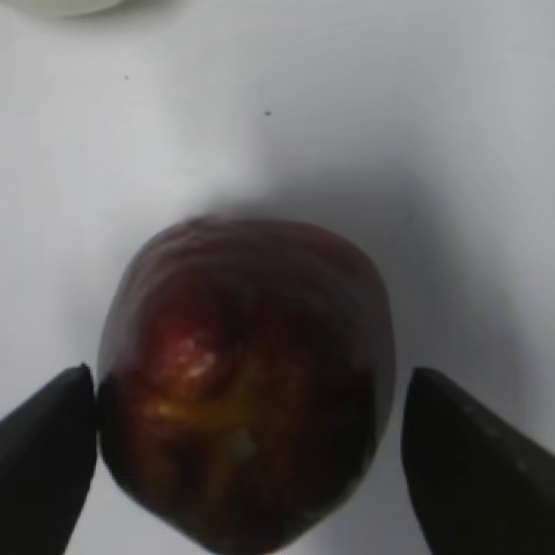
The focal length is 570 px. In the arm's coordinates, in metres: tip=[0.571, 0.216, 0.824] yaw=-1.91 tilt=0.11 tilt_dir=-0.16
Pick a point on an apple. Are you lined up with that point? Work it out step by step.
Apple: at (246, 375)
Where the gripper would land: (248, 415)
Gap right in the image ≈ 0.000 m
Gap up in the image ≈ 0.020 m
Image right, in the arm's axes = (cos(yaw), sin(yaw)) = (cos(-1.91), sin(-1.91)) = (-0.333, -0.943)
Image up, in the arm's axes = (-sin(yaw), cos(yaw)) = (0.943, -0.333)
Move = gap right × image right + gap up × image up = 0.000 × (-0.333, -0.943) + 0.020 × (0.943, -0.333) = (0.019, -0.007) m
Target = tip + move = (0.571, 0.216) + (0.019, -0.007) = (0.590, 0.209) m
Distance to move = √(0.019² + (-0.007)²) = 0.02025 m
Lined up (within 0.02 m)? 0.02025 ≥ 0.02, so no
